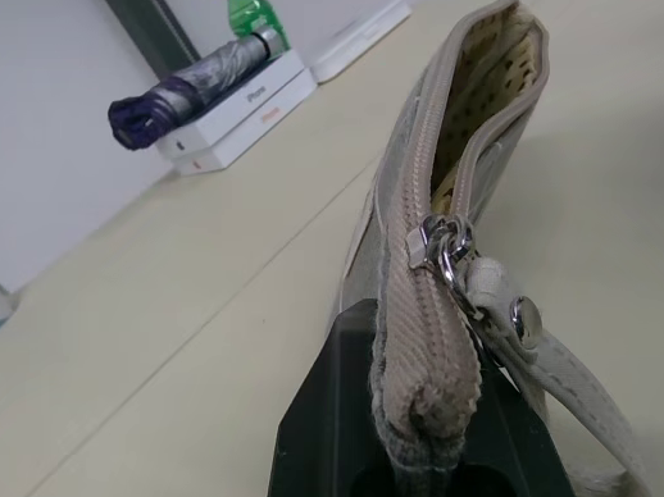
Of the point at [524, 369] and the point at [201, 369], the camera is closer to the point at [524, 369].
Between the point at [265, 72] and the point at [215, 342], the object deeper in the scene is the point at [265, 72].
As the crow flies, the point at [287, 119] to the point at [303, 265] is 30.5 cm.
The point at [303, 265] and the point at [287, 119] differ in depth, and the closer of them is the point at [303, 265].
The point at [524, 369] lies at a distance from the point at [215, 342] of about 22.0 cm.
